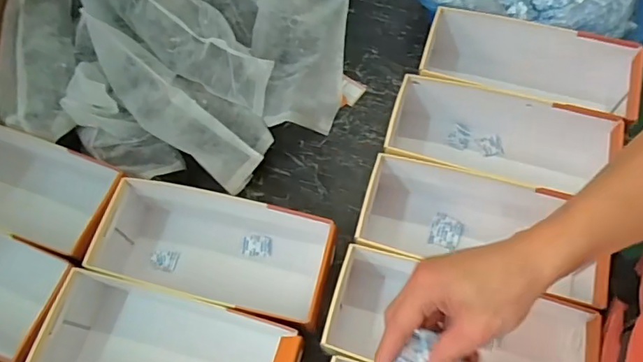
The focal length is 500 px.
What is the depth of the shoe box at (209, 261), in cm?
62.8
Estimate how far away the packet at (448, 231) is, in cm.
66.3
